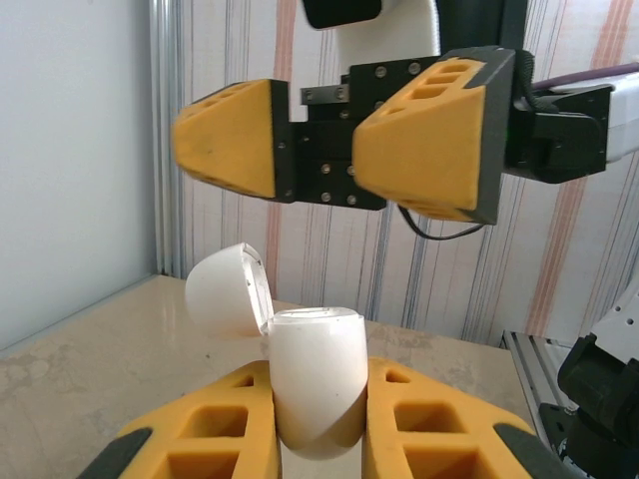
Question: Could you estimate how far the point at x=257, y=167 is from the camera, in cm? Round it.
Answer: 19 centimeters

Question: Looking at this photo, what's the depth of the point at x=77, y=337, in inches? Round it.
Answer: 23 inches

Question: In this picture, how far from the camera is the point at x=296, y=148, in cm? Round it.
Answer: 21 centimeters

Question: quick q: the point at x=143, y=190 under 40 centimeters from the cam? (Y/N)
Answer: N

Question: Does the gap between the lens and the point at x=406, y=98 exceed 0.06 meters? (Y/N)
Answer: Y

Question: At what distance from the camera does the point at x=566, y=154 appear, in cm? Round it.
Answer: 24 centimeters

